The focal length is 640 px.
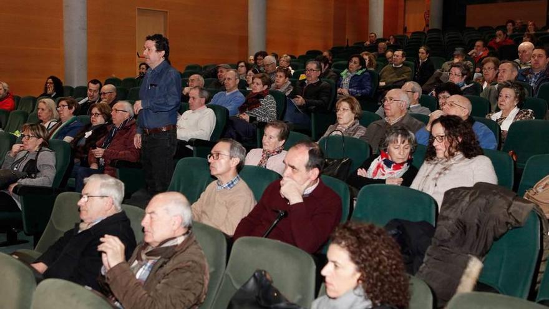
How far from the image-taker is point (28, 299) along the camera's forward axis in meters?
2.09

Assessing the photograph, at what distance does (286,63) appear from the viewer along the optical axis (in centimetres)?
895

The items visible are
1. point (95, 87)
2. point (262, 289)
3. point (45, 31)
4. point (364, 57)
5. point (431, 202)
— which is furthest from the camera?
point (45, 31)

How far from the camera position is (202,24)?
13.2 metres

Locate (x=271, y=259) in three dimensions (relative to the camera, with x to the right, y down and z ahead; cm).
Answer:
(-1, 38, 233)

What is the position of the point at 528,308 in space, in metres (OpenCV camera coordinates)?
(0.69, 0.42, 1.74)

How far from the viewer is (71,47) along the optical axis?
32.2ft

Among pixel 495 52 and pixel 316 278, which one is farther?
pixel 495 52

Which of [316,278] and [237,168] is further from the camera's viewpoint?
[237,168]

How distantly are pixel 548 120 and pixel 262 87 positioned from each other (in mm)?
2656

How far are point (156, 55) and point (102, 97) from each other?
245 centimetres

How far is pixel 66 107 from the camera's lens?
6109mm

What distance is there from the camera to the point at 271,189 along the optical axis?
10.5ft

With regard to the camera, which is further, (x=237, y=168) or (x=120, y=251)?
(x=237, y=168)

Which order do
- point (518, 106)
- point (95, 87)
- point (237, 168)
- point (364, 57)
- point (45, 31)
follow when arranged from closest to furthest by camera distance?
1. point (237, 168)
2. point (518, 106)
3. point (95, 87)
4. point (364, 57)
5. point (45, 31)

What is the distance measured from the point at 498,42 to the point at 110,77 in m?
6.47

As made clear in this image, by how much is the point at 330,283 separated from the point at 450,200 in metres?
1.07

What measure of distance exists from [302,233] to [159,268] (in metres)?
0.71

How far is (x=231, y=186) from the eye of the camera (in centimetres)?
344

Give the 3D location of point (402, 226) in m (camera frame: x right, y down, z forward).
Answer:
(0.53, 0.30, 2.68)

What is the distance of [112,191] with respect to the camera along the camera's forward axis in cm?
294

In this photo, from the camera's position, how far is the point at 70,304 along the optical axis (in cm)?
188

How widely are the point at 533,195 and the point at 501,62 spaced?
3.46 meters
